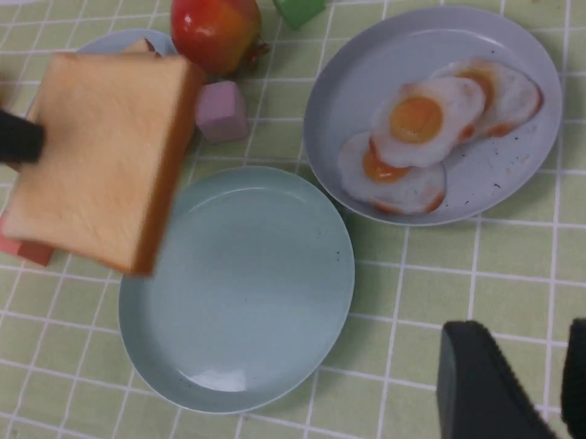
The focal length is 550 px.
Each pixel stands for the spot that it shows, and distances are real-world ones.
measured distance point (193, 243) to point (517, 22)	31.0 cm
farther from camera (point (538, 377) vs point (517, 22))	point (517, 22)
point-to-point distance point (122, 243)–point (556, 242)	27.1 cm
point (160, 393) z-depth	38.9 cm
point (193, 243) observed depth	45.0 cm
